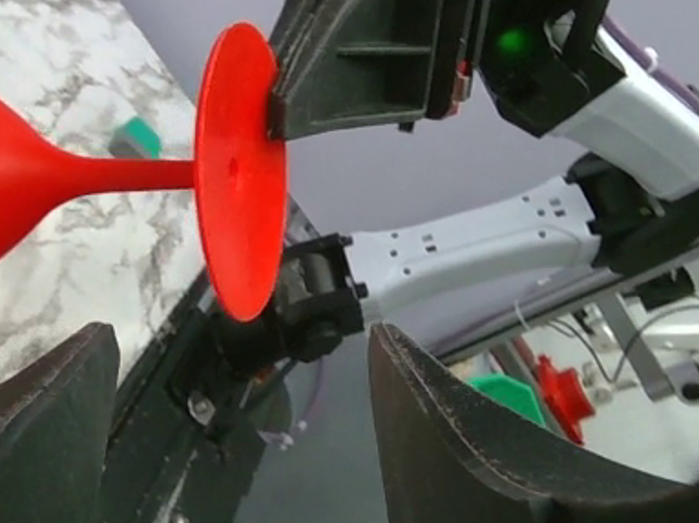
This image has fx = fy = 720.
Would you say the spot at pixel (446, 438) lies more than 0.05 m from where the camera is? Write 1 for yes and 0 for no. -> 1
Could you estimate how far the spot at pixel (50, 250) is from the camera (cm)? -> 51 cm
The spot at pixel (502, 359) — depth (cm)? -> 141 cm
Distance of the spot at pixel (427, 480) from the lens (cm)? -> 9 cm
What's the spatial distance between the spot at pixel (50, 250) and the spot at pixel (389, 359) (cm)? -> 45 cm
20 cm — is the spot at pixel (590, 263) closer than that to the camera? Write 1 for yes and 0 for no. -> 0
